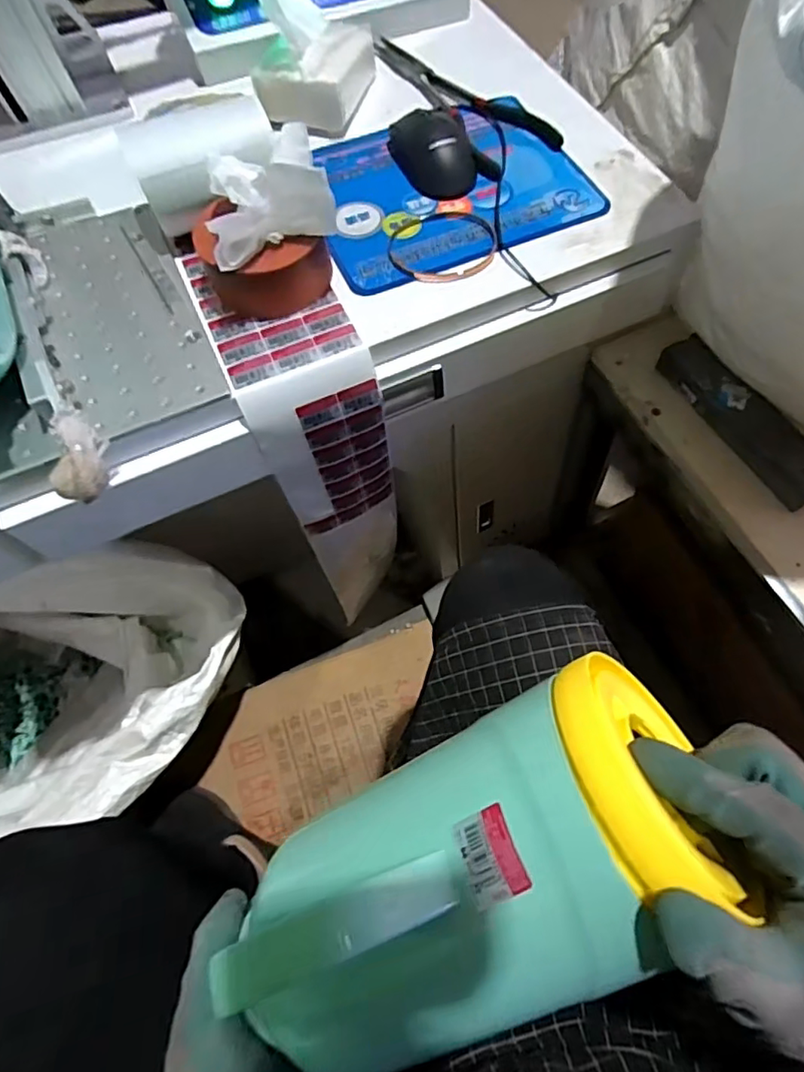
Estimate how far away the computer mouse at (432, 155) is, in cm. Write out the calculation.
Edges: (432, 109), (432, 200)
Real size across the view ≈ 8.7 cm
Size in pixels = 200 − 109 = 91 px
Focal length ≈ 580 px
Depth = focal length × real size ÷ size in pixels = 580 × 8.7 ÷ 91 = 55.5 cm
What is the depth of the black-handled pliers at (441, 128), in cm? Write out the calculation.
Edges: (375, 50), (564, 142)
Real size across the view ≈ 22.0 cm
Size in pixels = √((564 − 375)² + (142 − 50)²) = 210 px
Depth = focal length × real size ÷ size in pixels = 580 × 22.0 ÷ 210 = 60.8 cm
